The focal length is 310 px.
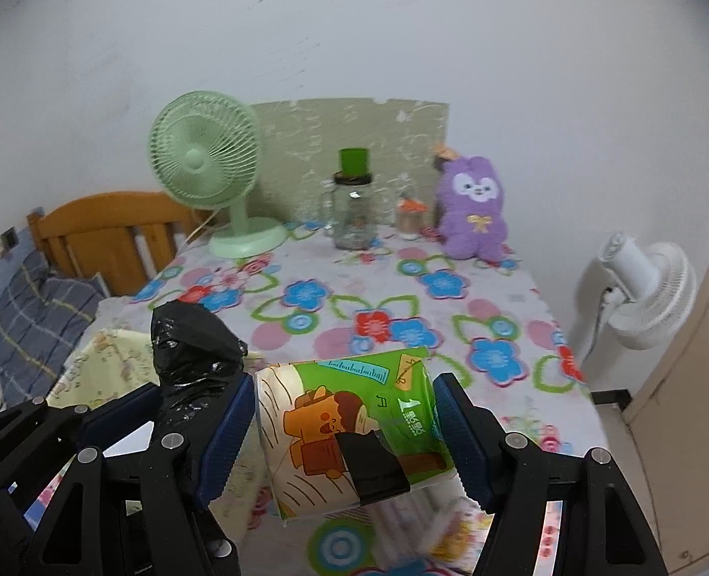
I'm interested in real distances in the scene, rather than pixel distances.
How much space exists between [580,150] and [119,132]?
1166 mm

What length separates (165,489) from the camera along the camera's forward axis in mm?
51

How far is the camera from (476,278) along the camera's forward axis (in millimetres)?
506

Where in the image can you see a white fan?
(652, 295)

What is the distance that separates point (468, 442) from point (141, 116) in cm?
90.9

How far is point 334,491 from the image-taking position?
7.8 cm

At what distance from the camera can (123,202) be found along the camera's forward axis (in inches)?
26.73

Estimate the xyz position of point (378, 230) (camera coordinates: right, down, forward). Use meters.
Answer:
(0.052, -0.125, 0.668)

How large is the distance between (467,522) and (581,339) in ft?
3.036

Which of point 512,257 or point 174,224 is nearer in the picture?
point 512,257

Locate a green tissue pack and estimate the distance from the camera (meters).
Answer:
(352, 432), 0.093 meters

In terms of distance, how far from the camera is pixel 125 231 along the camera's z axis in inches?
29.02

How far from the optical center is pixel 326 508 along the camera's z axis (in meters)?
0.076

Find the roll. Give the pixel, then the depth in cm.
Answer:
(191, 356), 13.5 cm

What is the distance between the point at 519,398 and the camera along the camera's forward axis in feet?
0.984

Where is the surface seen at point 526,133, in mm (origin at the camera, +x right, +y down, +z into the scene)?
(371, -334, 541)

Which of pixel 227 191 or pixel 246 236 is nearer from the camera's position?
pixel 227 191

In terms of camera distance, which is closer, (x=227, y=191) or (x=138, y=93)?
(x=227, y=191)

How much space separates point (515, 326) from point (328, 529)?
353 mm

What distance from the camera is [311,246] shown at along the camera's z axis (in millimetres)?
606

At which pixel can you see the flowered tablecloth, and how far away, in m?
[347, 305], 0.446 m
